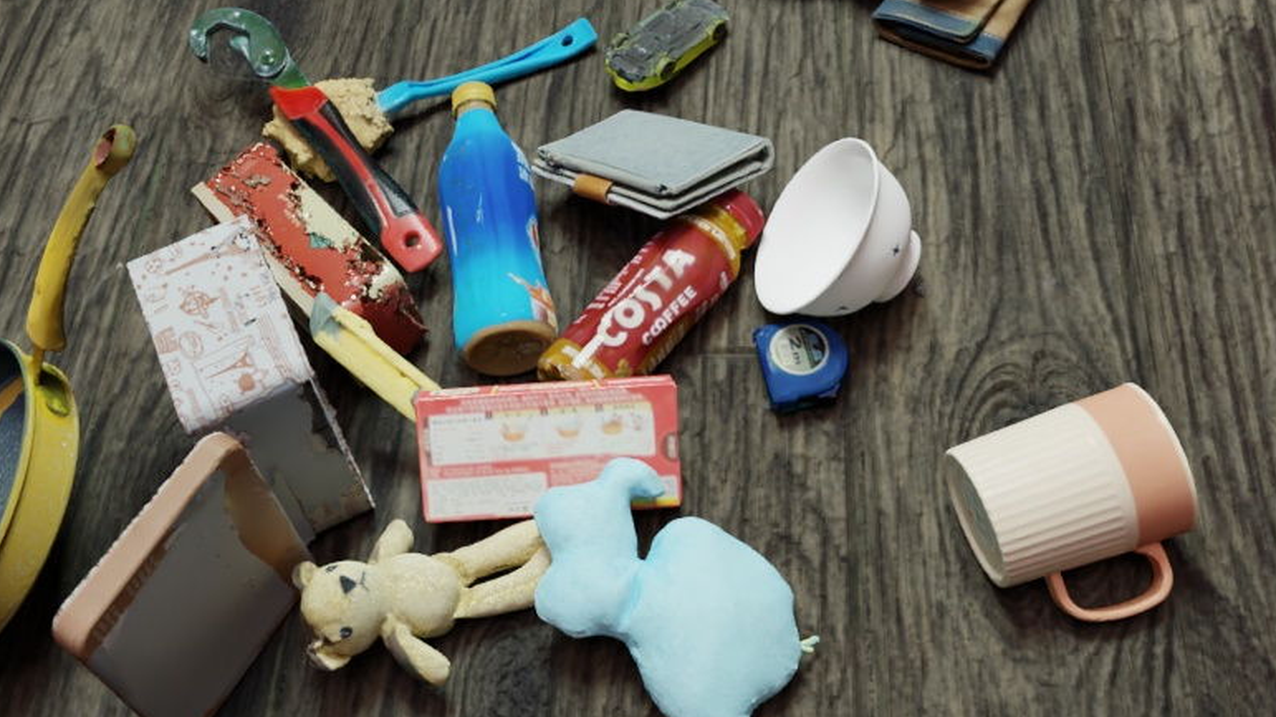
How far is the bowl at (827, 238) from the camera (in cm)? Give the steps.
Edges: (839, 139), (839, 317)
Real size: about 11.0 cm
Size in the image = 317 - 139 = 178 px
Focal length: about 1520 px
Depth = focal length * real size / size in the image = 1520 * 11.0 / 178 = 93.9 cm
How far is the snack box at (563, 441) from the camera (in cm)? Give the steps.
Edges: (418, 458), (679, 438)
Real size: about 15.4 cm
Size in the image = sqrt((679 - 418)^2 + (458 - 438)^2) = 262 px
Depth = focal length * real size / size in the image = 1520 * 15.4 / 262 = 89.3 cm
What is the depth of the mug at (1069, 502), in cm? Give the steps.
Edges: (974, 557), (1193, 475)
Real size: about 12.6 cm
Size in the image = sqrt((1193 - 974)^2 + (557 - 475)^2) = 234 px
Depth = focal length * real size / size in the image = 1520 * 12.6 / 234 = 81.8 cm
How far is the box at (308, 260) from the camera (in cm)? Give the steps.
Edges: (222, 165), (411, 353)
Real size: about 17.6 cm
Size in the image = sqrt((411 - 222)^2 + (353 - 165)^2) = 267 px
Depth = focal length * real size / size in the image = 1520 * 17.6 / 267 = 100.2 cm
